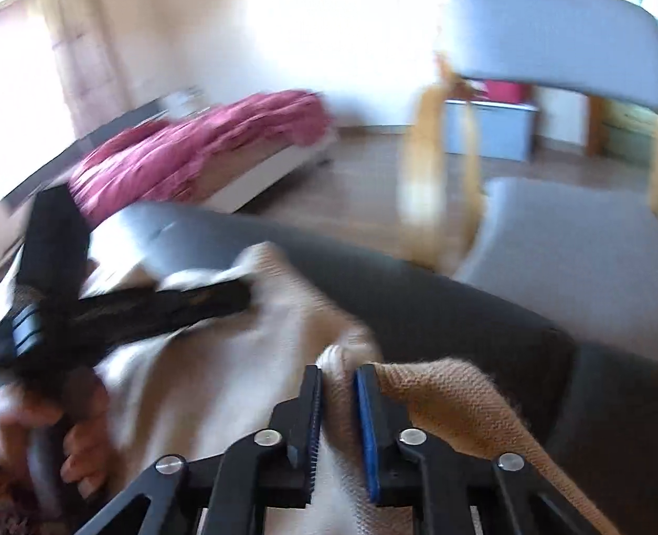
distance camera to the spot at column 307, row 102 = 164.4 cm.
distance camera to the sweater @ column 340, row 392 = 10.8 cm.
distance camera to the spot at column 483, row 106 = 146.4 cm.
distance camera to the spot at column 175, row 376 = 18.9 cm.
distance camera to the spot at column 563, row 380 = 14.5 cm.
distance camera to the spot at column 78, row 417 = 13.1 cm.
